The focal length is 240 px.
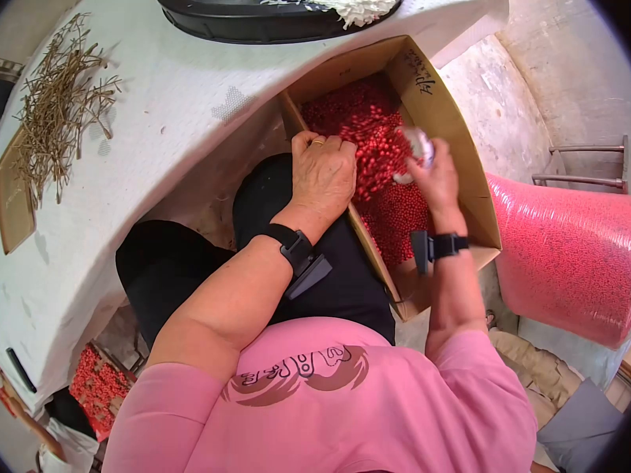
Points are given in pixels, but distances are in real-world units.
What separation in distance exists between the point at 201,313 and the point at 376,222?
0.482m

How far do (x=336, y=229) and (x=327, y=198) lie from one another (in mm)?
68

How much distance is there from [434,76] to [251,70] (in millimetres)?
322

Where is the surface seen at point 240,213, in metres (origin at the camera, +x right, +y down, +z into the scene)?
(-0.117, -0.036, 0.367)

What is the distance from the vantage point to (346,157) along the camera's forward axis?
0.281 metres

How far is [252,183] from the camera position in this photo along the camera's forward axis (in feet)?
1.157

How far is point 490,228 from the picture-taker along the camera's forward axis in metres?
0.380

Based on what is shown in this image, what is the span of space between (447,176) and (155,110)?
1.343 feet

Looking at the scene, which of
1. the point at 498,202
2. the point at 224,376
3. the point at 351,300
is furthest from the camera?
the point at 498,202

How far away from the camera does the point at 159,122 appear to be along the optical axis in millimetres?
168

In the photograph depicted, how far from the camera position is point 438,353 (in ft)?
0.846

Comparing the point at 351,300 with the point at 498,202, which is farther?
the point at 498,202

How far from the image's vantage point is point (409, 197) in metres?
0.587

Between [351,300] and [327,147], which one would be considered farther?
[351,300]

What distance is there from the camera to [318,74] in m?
0.319

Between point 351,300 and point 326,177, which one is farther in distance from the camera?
point 351,300

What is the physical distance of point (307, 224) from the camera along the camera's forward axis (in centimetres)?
28.0

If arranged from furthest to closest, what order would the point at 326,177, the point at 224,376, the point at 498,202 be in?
the point at 498,202
the point at 326,177
the point at 224,376

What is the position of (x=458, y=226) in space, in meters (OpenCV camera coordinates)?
(0.223, -0.015, 0.329)

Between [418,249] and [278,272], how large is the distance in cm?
23.3

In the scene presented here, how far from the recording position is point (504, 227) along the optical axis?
788mm

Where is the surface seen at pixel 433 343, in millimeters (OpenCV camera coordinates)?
(178, 158, 306)

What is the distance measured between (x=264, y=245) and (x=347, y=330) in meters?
0.144
